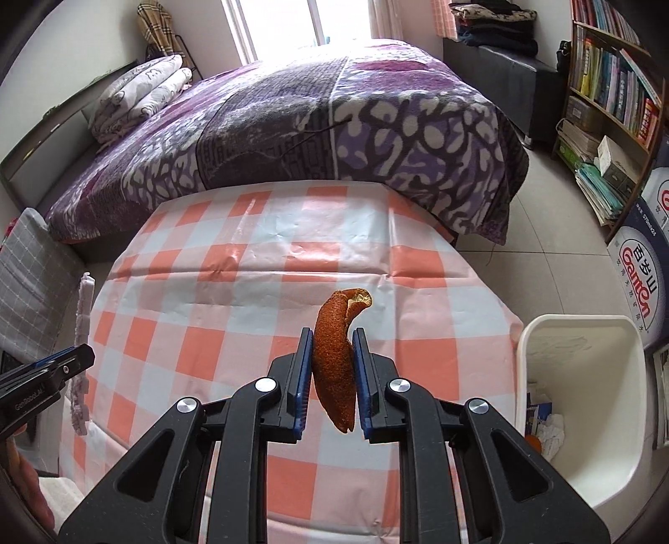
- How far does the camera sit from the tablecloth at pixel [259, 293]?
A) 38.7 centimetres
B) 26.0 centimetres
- B
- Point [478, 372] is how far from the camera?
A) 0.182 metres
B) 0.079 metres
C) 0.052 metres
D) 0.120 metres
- A
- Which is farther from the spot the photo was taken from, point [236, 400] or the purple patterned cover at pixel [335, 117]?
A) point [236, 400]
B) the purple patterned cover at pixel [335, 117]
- B
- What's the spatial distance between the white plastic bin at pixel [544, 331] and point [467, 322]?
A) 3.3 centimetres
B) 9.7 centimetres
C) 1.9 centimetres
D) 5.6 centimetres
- B
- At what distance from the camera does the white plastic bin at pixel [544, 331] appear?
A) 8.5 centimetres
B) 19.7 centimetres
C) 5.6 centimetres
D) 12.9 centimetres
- B
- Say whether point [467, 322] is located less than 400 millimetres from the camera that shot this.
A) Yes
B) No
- A
